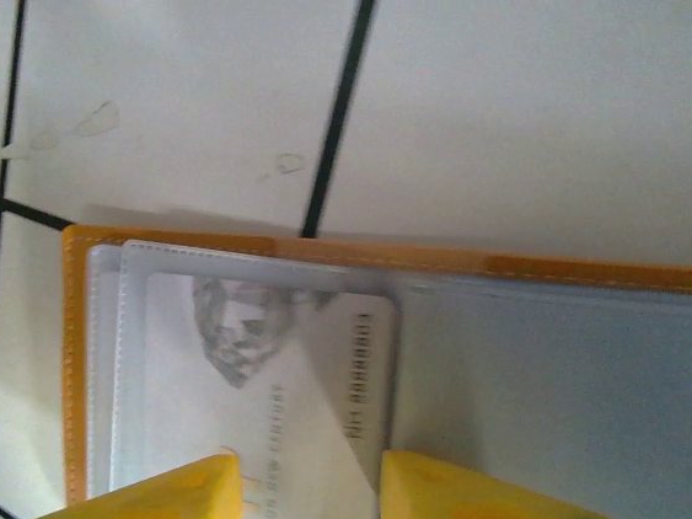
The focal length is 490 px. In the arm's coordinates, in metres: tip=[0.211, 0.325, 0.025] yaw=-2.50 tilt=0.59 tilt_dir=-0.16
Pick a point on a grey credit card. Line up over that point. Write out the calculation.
Grey credit card: at (274, 369)
Going straight down, the gripper lands at: (324, 465)
Offset right in the picture ≈ -0.010 m
Offset up in the picture ≈ 0.020 m
Picture right, in the arm's axes = (cos(yaw), sin(yaw)) = (cos(-2.50), sin(-2.50)) = (-0.801, -0.598)
Picture up, in the arm's axes = (-sin(yaw), cos(yaw)) = (0.598, -0.801)
Move = offset right × picture right + offset up × picture up = -0.010 × (-0.801, -0.598) + 0.020 × (0.598, -0.801) = (0.020, -0.010) m
Goal = tip + move = (0.211, 0.325) + (0.020, -0.010) = (0.231, 0.315) m
Length of the move = √(0.020² + (-0.010)²) = 0.022 m
Lined up before moving (within 0.02 m)? 0.022 ≥ 0.02, so no
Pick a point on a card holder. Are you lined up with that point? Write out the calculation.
Card holder: at (71, 369)
Going straight down, the gripper lands at: (324, 465)
Offset right in the picture ≈ -0.078 m
Offset up in the picture ≈ 0.014 m
Picture right, in the arm's axes = (cos(yaw), sin(yaw)) = (cos(-2.50), sin(-2.50)) = (-0.801, -0.598)
Picture up, in the arm's axes = (-sin(yaw), cos(yaw)) = (0.598, -0.801)
Move = offset right × picture right + offset up × picture up = -0.078 × (-0.801, -0.598) + 0.014 × (0.598, -0.801) = (0.071, 0.035) m
Goal = tip + move = (0.211, 0.325) + (0.071, 0.035) = (0.282, 0.360) m
Length of the move = √(0.071² + 0.035²) = 0.079 m
Lined up (within 0.02 m)? 0.079 ≥ 0.02, so no
